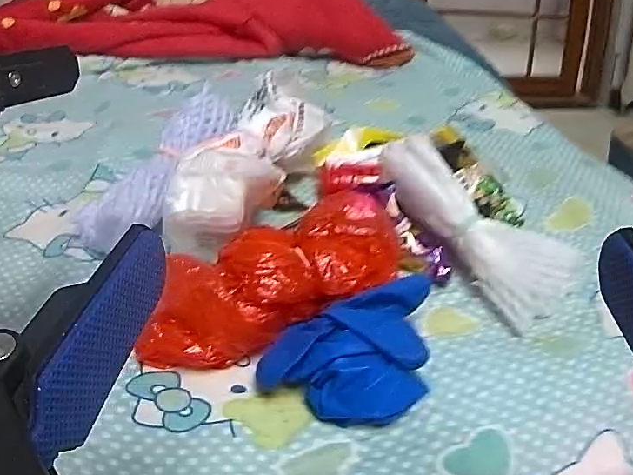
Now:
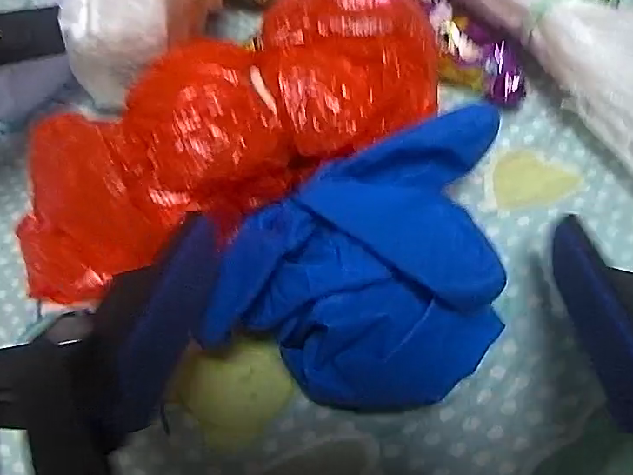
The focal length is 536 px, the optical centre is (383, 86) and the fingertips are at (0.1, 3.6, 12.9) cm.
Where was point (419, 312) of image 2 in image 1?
[386, 368]
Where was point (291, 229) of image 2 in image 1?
[321, 327]
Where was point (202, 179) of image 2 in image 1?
[271, 300]
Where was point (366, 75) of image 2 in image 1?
[360, 256]
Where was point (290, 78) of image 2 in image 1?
[321, 254]
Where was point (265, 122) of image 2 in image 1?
[306, 274]
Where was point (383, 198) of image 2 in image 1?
[369, 315]
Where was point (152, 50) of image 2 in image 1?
[232, 226]
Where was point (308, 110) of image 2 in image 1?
[330, 271]
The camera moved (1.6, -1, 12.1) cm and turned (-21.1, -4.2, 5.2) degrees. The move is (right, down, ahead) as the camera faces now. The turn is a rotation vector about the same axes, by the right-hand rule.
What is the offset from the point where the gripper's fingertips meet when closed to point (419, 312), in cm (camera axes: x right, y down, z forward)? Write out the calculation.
In image 1: (386, 368)
Lens distortion: too large to triangulate
Depth ~ 10.1 cm
Right of the camera ~ 0.7 cm
Down from the camera ~ 4.6 cm
Offset = (right, down, depth) - fingertips = (0.7, 4.6, 10.1) - (0.1, 3.6, 12.9) = (0.6, 1.0, -2.8) cm
If I closed now, would that point be between the fingertips? maybe
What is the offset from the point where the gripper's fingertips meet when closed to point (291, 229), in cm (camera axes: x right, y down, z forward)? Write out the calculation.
In image 1: (321, 327)
Lens distortion: too large to triangulate
Depth ~ 11.1 cm
Right of the camera ~ -2.0 cm
Down from the camera ~ 3.1 cm
Offset = (right, down, depth) - fingertips = (-2.0, 3.1, 11.1) - (0.1, 3.6, 12.9) = (-2.1, -0.5, -1.8) cm
If I closed now, would that point be between the fingertips? maybe
